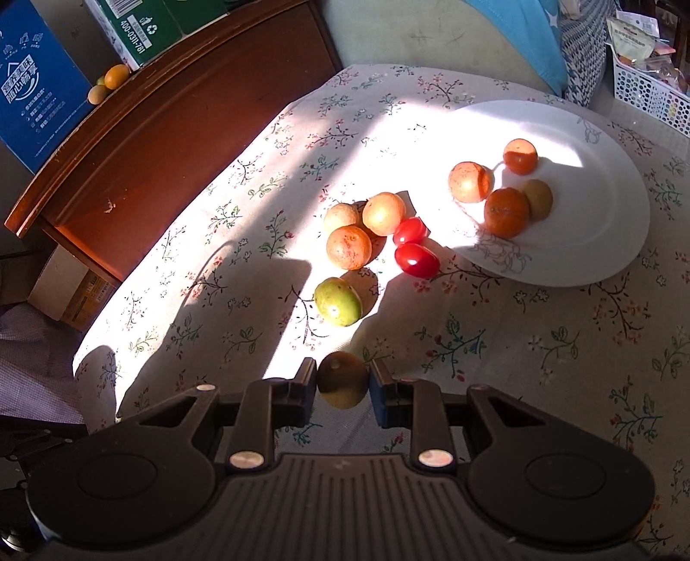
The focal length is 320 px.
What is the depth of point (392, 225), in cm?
22.0
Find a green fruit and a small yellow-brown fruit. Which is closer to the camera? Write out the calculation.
Green fruit: pixel (336, 298), depth ≈ 19.7 cm
Small yellow-brown fruit: pixel (341, 374), depth ≈ 13.3 cm
Comparison: 13.3 < 19.7
Closer to the camera: small yellow-brown fruit
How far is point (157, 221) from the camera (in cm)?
34.1
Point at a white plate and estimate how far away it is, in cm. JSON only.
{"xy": [595, 228], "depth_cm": 17.1}
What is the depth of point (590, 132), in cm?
19.7
